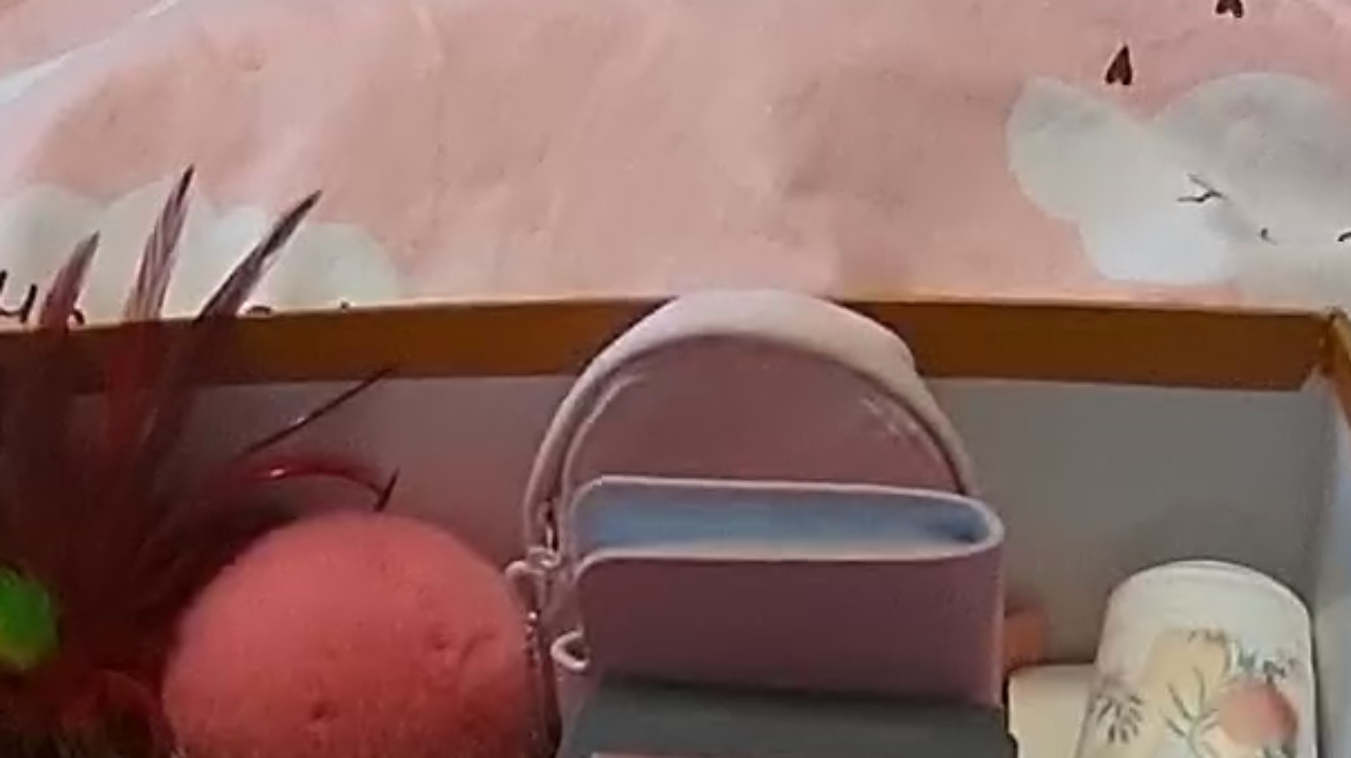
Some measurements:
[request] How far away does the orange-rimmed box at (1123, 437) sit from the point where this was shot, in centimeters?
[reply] 31.6cm or so.
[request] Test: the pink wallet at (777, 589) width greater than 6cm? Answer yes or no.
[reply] No
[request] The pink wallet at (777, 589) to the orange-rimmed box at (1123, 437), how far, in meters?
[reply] The distance is about 0.092m.
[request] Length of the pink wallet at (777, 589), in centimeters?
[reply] 6.8cm, roughly.
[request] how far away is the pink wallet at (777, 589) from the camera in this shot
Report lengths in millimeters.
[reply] The pink wallet at (777, 589) sits about 261mm away.
